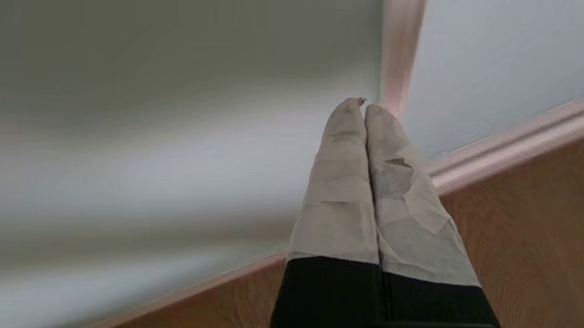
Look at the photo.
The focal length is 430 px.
If you measured straight from the spot at pixel (549, 268) to the spot at pixel (577, 234) with a ruler, what would you get (centimetres)? Round it.
=> 8
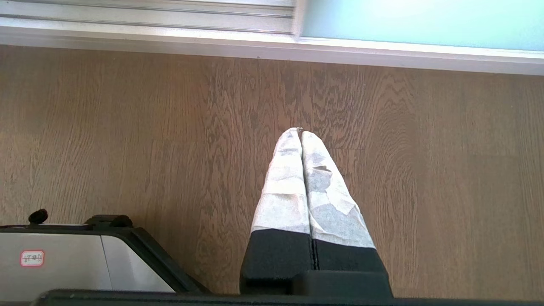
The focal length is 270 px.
If you measured straight from the spot at pixel (67, 175) to the spot at pixel (447, 233) with a ruler, what would you get (centimetres)? Round it.
=> 94
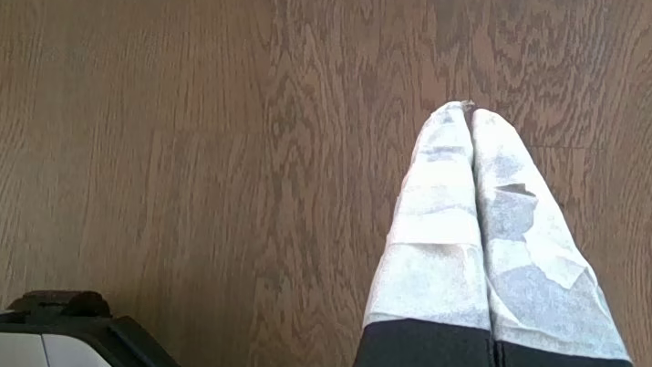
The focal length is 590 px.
If you measured straight from the spot at pixel (119, 345) to the spot at pixel (47, 251) with a ruler, what would you get (centimetres)? Round it.
=> 32
